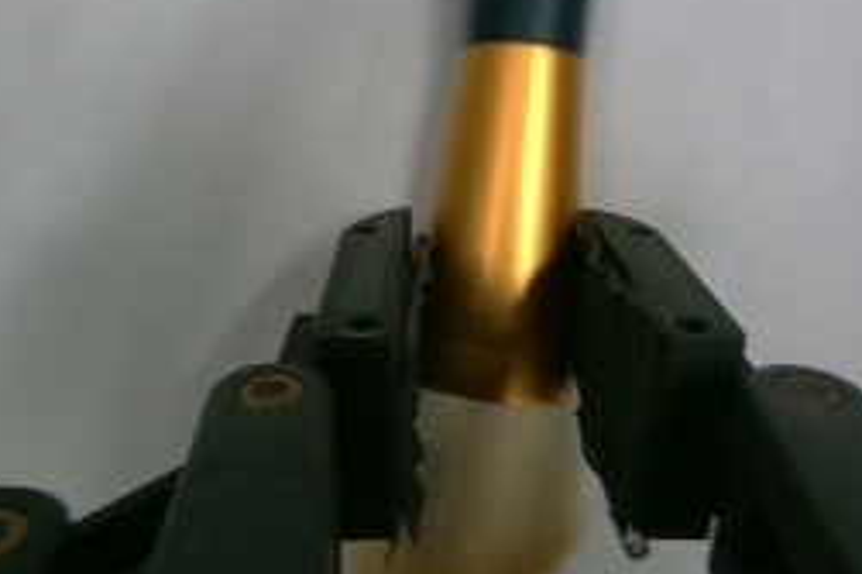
The estimated length of the gold ferrule at pixel (499, 297) is 43mm.
The gold ferrule at pixel (499, 297) measures 17mm across.
From where the picture was taken, the gold ferrule at pixel (499, 297) is about 90mm away.
